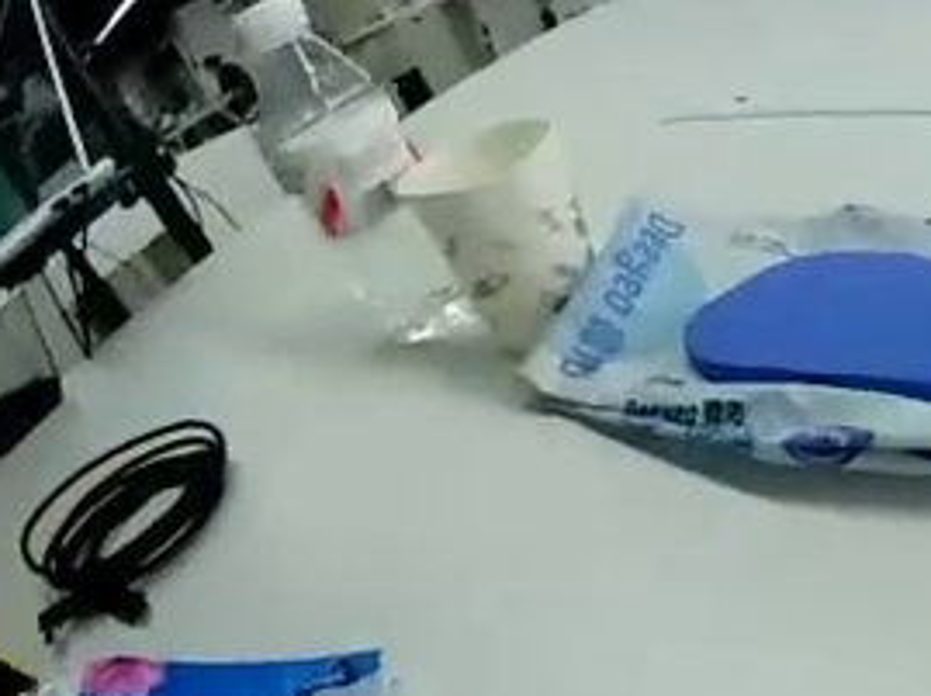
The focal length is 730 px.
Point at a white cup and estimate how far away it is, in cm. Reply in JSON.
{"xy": [496, 202], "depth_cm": 24.5}
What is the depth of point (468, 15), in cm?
359.4
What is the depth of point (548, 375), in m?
0.257
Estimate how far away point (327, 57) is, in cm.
28.9
